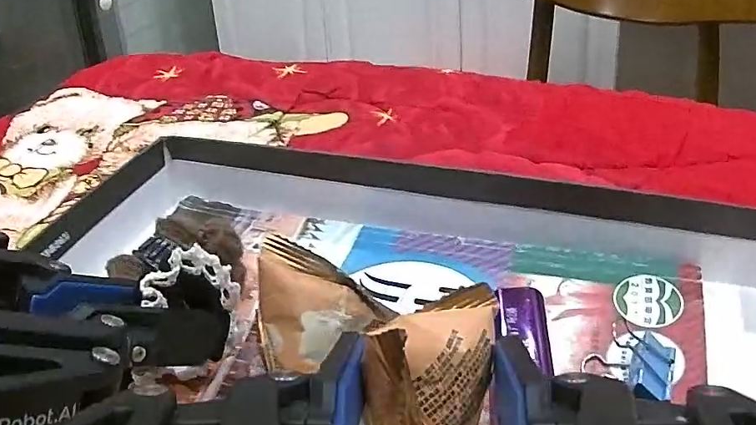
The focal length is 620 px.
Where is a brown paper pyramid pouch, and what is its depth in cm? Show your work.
Location: (312, 302)
Opposite edges: (264, 360), (336, 268)
Size in the image = sqrt((336 - 264)^2 + (360 - 268)^2) = 117 px
Physical size ≈ 4.2 cm
Depth = focal length * physical size / size in the image = 620 * 4.2 / 117 = 22.3 cm
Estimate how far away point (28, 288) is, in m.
0.16
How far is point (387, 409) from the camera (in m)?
0.13
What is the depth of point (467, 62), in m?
1.76
